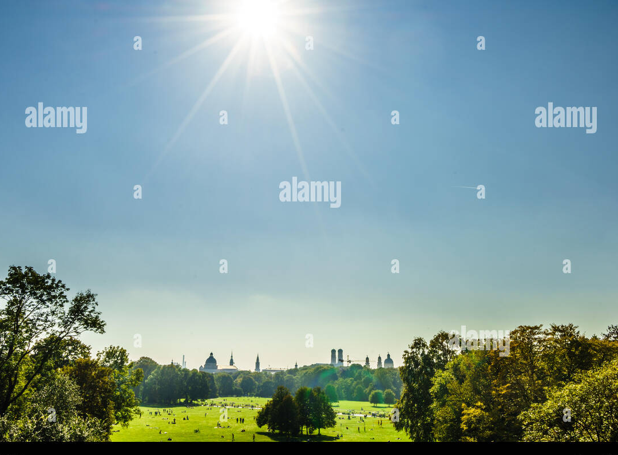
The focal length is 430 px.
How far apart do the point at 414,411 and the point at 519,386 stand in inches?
631

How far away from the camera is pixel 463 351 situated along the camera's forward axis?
46125mm

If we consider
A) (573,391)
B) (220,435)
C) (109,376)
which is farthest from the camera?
(220,435)

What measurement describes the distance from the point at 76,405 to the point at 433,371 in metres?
34.9

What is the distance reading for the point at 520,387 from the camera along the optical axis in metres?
31.9

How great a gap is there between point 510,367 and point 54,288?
3403cm

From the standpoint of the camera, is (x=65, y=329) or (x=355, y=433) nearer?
(x=65, y=329)

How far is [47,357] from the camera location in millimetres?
29740

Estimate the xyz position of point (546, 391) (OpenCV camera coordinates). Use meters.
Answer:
(15.64, 10.75, 28.23)

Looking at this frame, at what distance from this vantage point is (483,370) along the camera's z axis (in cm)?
3679

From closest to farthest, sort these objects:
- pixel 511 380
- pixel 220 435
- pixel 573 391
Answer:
pixel 573 391 < pixel 511 380 < pixel 220 435

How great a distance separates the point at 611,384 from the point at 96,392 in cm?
4353

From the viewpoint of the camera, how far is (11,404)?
30.8 metres

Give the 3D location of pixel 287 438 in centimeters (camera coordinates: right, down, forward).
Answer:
(-317, 3115, 6399)

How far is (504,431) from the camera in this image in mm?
31336

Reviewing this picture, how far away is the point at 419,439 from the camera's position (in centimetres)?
4215

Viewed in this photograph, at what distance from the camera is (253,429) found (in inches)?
2908

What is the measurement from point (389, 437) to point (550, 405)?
46.9 meters

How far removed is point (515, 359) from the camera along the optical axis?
111ft

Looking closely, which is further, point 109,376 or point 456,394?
point 109,376

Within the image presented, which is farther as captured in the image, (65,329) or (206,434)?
(206,434)

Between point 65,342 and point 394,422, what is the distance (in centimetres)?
3625
